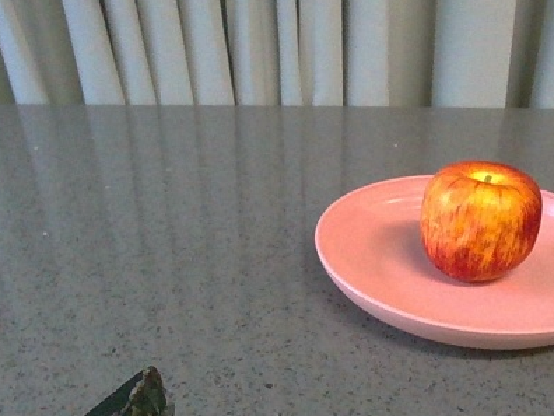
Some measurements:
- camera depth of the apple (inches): 12
